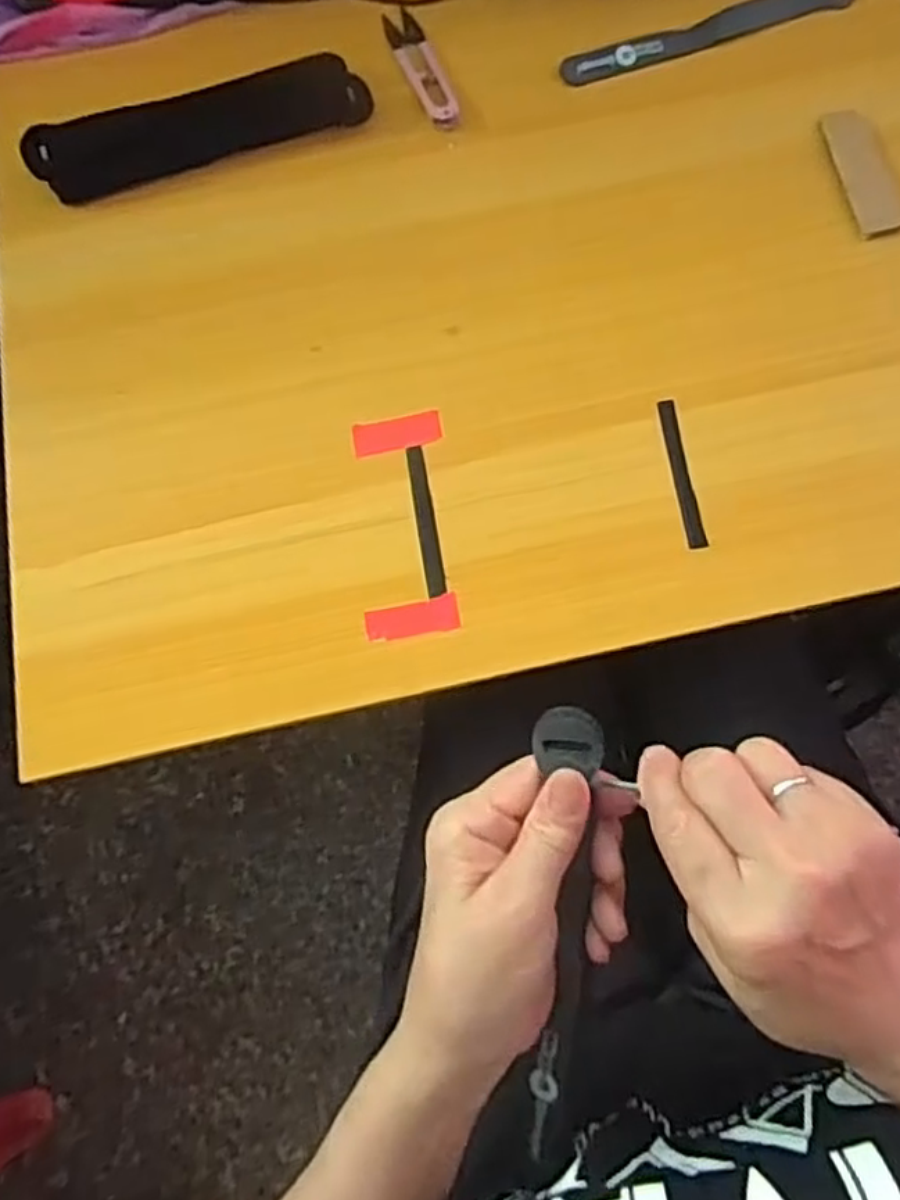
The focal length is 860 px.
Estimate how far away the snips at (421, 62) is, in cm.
54.4
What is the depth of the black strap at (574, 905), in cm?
34.8
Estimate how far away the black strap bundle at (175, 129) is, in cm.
51.9
